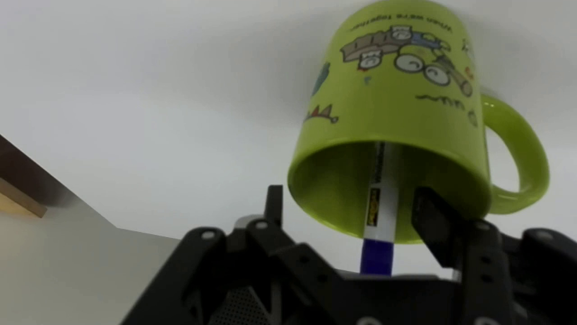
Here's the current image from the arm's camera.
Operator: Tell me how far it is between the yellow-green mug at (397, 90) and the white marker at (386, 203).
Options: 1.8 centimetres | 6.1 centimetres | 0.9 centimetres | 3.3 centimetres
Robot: 6.1 centimetres
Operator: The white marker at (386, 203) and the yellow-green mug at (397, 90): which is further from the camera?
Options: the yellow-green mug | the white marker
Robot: the white marker
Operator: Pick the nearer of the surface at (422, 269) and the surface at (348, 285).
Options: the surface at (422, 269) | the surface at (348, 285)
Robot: the surface at (348, 285)
